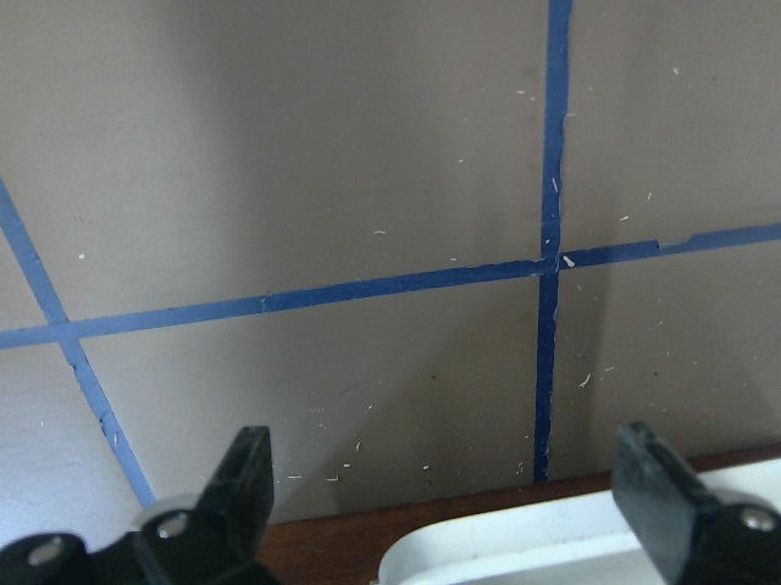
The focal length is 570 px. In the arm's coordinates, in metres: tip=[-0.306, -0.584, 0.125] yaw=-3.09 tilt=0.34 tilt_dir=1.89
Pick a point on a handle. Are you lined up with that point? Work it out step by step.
Handle: pixel (548, 556)
Spot straight below the gripper: (403, 238)
Error right in the image: about 0.040 m
Error up in the image: about -0.072 m
Image right, in the arm's axes = (cos(yaw), sin(yaw)) = (cos(-3.09), sin(-3.09)) = (-0.999, -0.052)
Image up, in the arm's axes = (-sin(yaw), cos(yaw)) = (0.052, -0.999)
Move = error right * image right + error up * image up = 0.040 * (-0.999, -0.052) + (-0.072) * (0.052, -0.999) = (-0.044, 0.070) m
Goal = tip + move = (-0.306, -0.584) + (-0.044, 0.070) = (-0.350, -0.514) m
Distance to move = sqrt((-0.044)^2 + 0.070^2) = 0.083 m
Lined up (within 0.02 m)? 0.083 >= 0.02, so no
